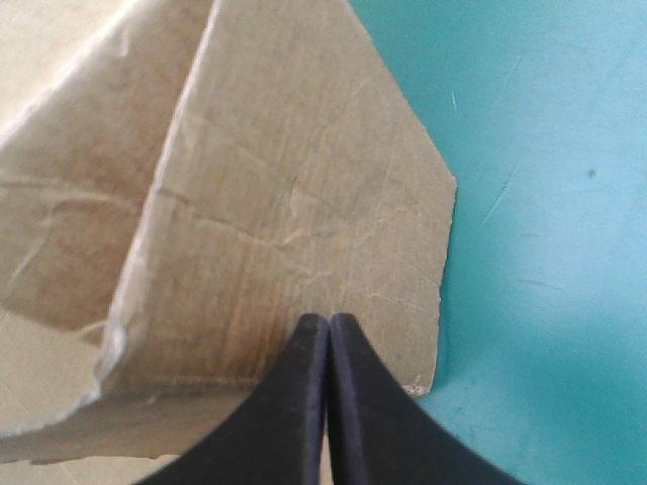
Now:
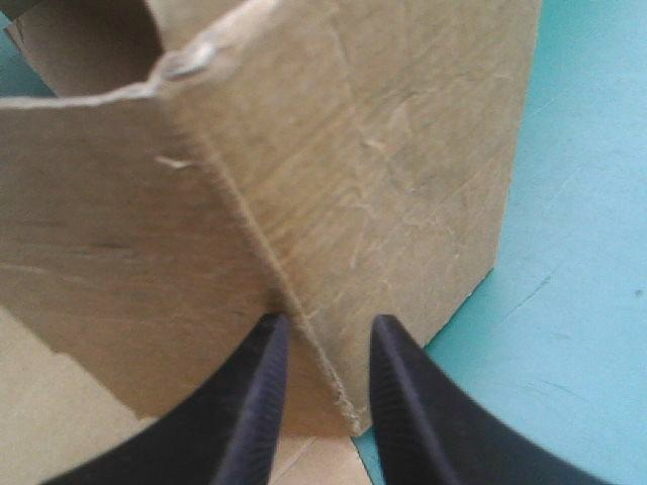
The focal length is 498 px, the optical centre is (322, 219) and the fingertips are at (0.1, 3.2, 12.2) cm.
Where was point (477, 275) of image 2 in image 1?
[447, 206]
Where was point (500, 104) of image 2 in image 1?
[373, 102]
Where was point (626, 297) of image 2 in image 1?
[581, 180]
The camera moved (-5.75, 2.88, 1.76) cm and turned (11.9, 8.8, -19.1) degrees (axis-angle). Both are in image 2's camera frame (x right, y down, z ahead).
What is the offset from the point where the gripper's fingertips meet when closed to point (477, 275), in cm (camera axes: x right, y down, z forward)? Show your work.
Match in image 1: (447, 206)
Lens distortion: small
Corrected for the turn = (447, 206) rotated by (-11.9, -8.8, 19.1) degrees = (351, 337)
Parallax in x = 351 - 477 = -126 px
Pixels from centre = 351 - 322 = 29 px
Depth = (focal length * move right - pixels from centre * move ahead) / parallax = (498 * (-5.75) - 29 * 1.76) / (-126) = (-2863.5 - 51.04) / (-126) = -2914.54 / (-126) = 23.1 cm
Right of the camera = (x - centre x) * depth / focal length = (477 - 322) * 23.1 / 498 = 7.2 cm
Down from the camera = (y - centre y) * depth / focal length = (275 - 219) * 23.1 / 498 = 2.6 cm
Offset = (right, down, depth) - fingertips = (7.2, 2.6, 23.1) - (0.1, 3.2, 12.2) = (7.1, -0.6, 10.9) cm
Would the fingertips close on that exact spot? no
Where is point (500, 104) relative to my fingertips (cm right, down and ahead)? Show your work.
Match in image 1: (373, 102)
Lens distortion: small
Corrected for the turn = (373, 102) rotated by (-11.9, -8.8, 19.1) degrees = (315, 216)
Parallax in x = 315 - 500 = -185 px
Pixels from centre = 315 - 322 = -7 px
Depth = (focal length * move right - pixels from centre * move ahead) / parallax = (498 * (-5.75) - (-7) * 1.76) / (-185) = (-2863.5 - (-12.32)) / (-185) = -2851.18 / (-185) = 15.4 cm
Right of the camera = (x - centre x) * depth / focal length = (500 - 322) * 15.4 / 498 = 5.5 cm
Down from the camera = (y - centre y) * depth / focal length = (104 - 219) * 15.4 / 498 = -3.6 cm
Offset = (right, down, depth) - fingertips = (5.5, -3.6, 15.4) - (0.1, 3.2, 12.2) = (5.4, -6.8, 3.2) cm
Would the fingertips close on that exact spot? no
